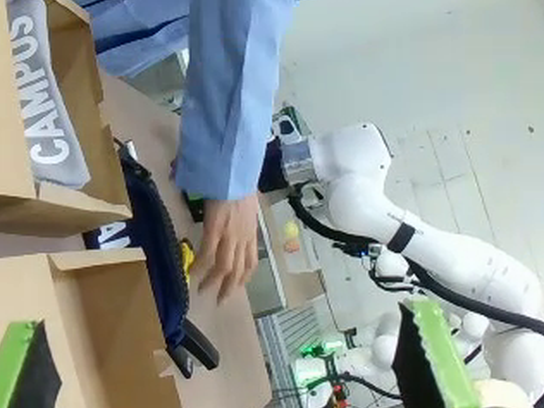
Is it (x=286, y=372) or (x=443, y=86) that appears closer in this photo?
(x=286, y=372)

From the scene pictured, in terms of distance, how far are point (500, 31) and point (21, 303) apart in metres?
3.730

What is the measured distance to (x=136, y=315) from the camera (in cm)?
61.6

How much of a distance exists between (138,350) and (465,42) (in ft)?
11.395

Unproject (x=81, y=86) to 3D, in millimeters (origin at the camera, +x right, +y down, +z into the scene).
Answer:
(-204, -125, 640)

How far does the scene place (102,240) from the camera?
69.2 cm

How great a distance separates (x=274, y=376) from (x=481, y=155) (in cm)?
200.8

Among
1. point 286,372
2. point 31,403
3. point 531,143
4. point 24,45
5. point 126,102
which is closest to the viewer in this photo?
point 31,403

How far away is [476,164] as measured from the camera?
138.71 inches

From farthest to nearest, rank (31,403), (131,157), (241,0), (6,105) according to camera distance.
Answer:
(131,157) → (241,0) → (6,105) → (31,403)

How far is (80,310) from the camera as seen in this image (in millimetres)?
619

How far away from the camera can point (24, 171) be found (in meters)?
0.442

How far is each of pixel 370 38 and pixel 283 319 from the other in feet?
6.879

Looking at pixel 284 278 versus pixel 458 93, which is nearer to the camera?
pixel 284 278

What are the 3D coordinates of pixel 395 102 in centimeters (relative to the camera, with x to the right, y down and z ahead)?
(74.1, -59.7, 365.6)

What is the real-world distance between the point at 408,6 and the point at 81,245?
321.3 centimetres

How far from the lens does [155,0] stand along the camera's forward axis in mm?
805

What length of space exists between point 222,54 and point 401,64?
3.208m

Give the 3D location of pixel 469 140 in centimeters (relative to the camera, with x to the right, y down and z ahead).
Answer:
(116.5, -35.9, 354.9)

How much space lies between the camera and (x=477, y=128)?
354.8 cm

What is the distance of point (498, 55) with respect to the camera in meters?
3.577

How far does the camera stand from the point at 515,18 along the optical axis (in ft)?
11.772

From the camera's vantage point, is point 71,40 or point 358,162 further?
point 358,162
